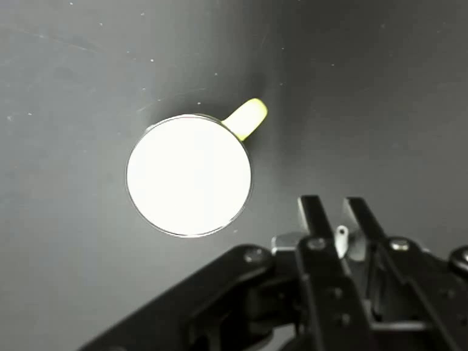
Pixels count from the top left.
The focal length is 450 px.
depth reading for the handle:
34.4 cm
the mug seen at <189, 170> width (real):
9.5 cm
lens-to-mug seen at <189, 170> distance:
33.7 cm
